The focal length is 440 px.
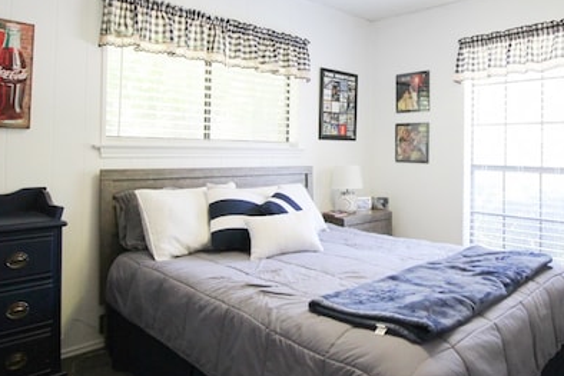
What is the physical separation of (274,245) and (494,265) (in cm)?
121

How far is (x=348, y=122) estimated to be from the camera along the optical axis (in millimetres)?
4326

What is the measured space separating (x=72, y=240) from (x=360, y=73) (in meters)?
2.94

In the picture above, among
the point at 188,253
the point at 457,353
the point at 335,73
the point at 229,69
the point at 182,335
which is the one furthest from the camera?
the point at 335,73

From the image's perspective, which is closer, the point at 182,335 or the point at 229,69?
the point at 182,335

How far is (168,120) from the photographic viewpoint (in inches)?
128

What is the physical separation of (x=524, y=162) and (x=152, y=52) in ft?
9.84

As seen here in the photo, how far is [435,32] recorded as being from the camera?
153 inches

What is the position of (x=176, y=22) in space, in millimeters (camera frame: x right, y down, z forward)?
(-715, -1157, 3125)

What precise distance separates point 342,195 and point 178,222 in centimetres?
180

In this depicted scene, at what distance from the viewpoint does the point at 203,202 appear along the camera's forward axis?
9.62ft

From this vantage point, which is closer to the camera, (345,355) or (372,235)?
(345,355)

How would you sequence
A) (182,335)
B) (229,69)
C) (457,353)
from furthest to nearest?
(229,69) > (182,335) > (457,353)

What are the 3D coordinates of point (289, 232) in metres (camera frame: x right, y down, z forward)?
(0.06, 0.26, 2.70)

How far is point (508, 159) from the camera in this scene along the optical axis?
357 centimetres

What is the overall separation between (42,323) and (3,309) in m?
0.19

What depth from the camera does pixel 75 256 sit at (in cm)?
296

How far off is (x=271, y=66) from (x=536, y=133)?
7.42 ft

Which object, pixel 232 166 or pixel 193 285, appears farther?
pixel 232 166

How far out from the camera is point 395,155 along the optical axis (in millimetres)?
4292

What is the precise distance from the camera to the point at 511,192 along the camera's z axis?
3585 millimetres

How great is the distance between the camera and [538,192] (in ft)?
11.2

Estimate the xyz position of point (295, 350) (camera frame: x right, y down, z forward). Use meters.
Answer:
(0.06, 0.56, 1.59)
